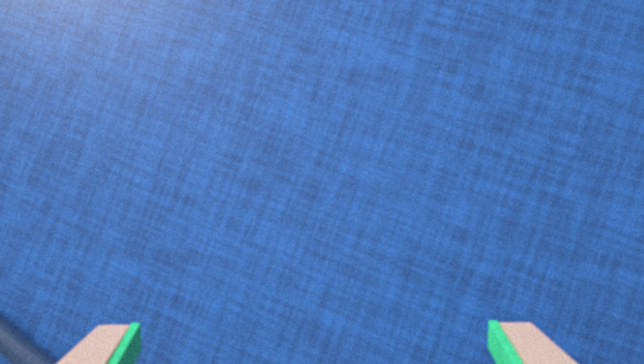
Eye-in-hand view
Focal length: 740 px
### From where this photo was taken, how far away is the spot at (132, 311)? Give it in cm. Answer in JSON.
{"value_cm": 18.3}

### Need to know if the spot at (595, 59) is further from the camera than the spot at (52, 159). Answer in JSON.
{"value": false}

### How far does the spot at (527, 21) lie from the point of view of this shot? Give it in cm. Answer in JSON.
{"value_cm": 16.6}

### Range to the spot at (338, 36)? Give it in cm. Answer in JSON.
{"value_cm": 17.6}

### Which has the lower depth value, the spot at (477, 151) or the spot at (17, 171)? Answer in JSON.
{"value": "spot at (477, 151)"}

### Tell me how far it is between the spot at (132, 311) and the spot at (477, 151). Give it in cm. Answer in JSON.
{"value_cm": 9.2}

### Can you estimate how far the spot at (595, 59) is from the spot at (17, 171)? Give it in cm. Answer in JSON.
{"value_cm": 14.7}

